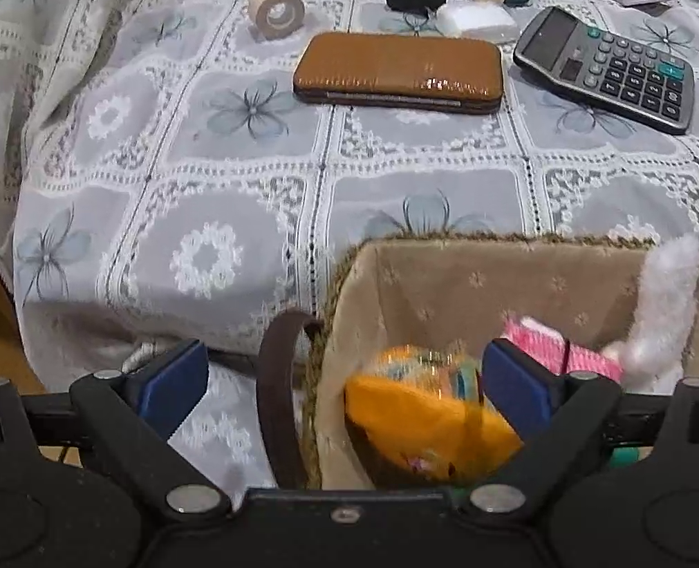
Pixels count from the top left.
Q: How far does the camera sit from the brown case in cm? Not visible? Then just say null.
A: 34.1 centimetres
